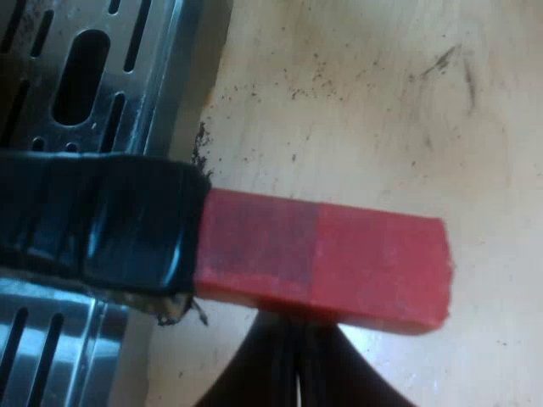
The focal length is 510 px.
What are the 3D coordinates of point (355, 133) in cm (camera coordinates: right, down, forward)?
(4.8, -5.2, 32.1)

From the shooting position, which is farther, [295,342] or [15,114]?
[15,114]

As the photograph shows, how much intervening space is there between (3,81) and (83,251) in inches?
8.12

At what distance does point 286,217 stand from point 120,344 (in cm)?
15.9

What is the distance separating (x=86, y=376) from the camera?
0.216m

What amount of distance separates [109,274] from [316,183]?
0.227 m

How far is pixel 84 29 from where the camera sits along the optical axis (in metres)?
0.268

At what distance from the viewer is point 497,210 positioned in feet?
1.012

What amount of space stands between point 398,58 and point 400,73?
0.012 metres

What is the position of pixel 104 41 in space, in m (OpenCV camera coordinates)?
(-0.089, -0.090, 0.267)

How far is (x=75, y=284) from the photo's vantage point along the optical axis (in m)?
0.093

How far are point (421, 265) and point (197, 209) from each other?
41mm

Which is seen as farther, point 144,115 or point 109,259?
point 144,115

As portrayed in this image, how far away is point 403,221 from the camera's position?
3.66 inches

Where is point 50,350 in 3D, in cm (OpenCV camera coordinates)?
(-9.6, 5.6, 21.8)

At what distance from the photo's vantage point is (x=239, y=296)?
3.61 inches

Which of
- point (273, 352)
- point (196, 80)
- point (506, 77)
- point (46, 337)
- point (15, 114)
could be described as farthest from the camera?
point (506, 77)

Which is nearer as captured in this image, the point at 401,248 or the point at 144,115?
the point at 401,248

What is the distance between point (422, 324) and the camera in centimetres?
8.9

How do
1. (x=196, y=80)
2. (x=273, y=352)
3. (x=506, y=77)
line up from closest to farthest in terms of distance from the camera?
(x=273, y=352)
(x=196, y=80)
(x=506, y=77)

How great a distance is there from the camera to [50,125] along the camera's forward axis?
0.819 ft

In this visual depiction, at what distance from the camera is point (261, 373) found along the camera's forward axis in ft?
0.274

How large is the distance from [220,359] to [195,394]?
0.021 m
